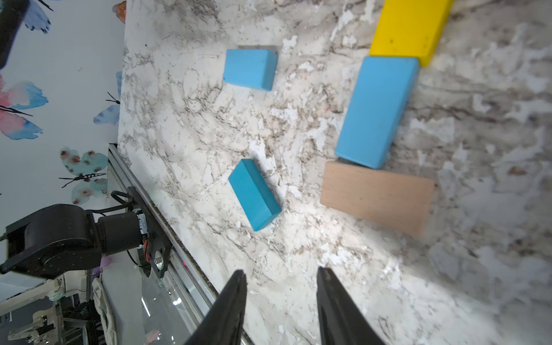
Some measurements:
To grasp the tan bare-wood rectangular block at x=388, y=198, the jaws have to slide right.
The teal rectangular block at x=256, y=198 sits 8.8cm from the gripper's fingertips.
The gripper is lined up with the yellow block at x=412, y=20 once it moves 6.9cm right and 10.8cm up.
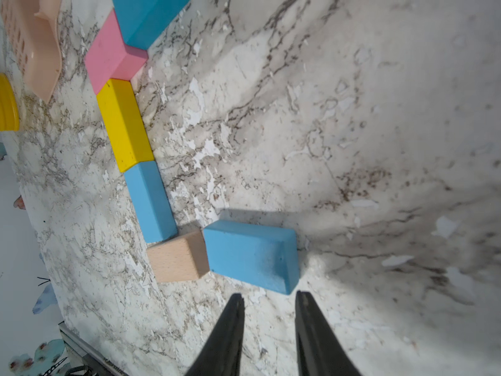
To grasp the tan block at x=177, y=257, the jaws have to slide left.
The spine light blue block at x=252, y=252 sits 2.6cm from the gripper's fingertips.
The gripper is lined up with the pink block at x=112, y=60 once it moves 10.8cm left and 9.6cm up.
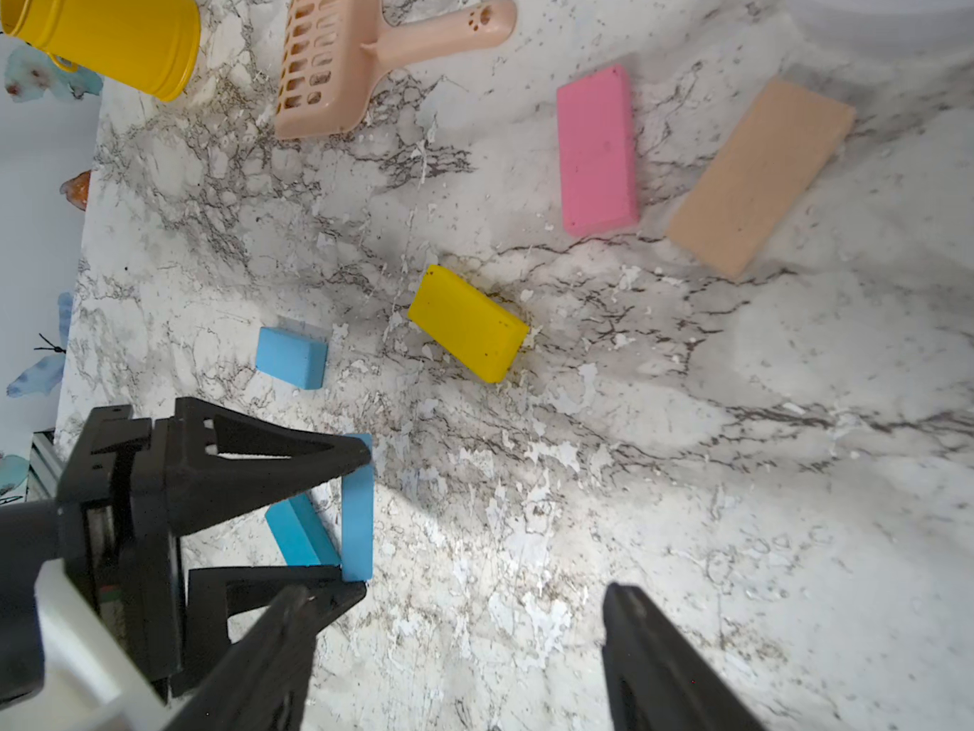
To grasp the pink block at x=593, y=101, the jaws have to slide right.
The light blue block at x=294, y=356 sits 24.5cm from the gripper's fingertips.
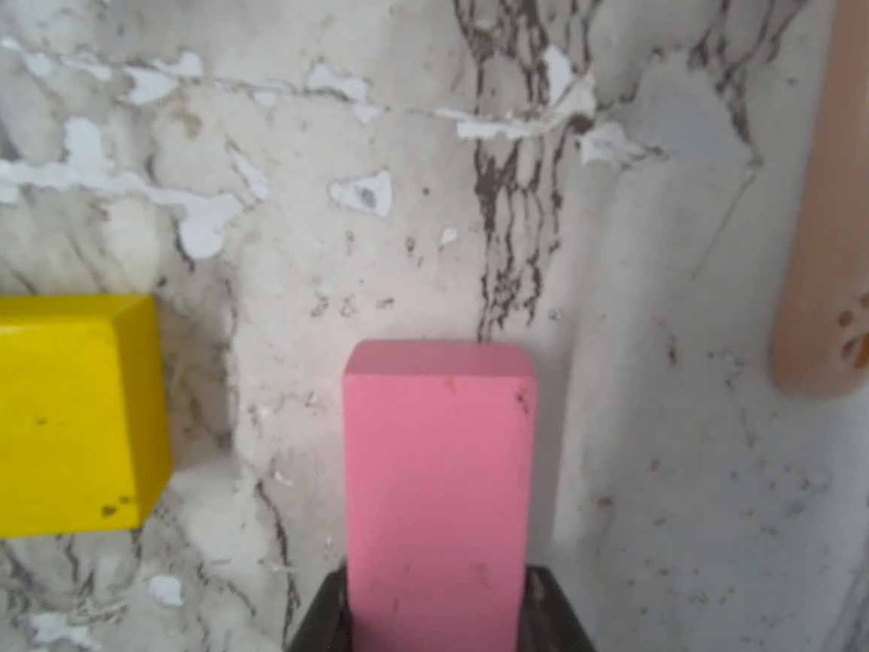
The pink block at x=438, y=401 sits 4.3cm from the gripper's fingertips.
